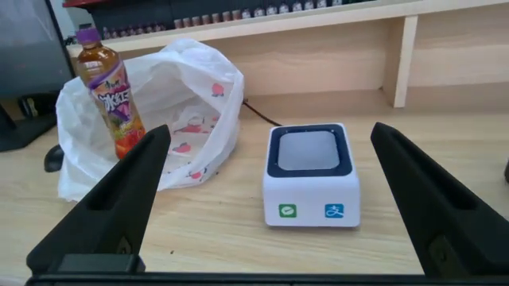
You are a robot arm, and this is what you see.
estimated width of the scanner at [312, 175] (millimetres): 91
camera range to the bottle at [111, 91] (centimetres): 39.2
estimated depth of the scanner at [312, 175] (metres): 0.261
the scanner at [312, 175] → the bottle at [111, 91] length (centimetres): 32.3
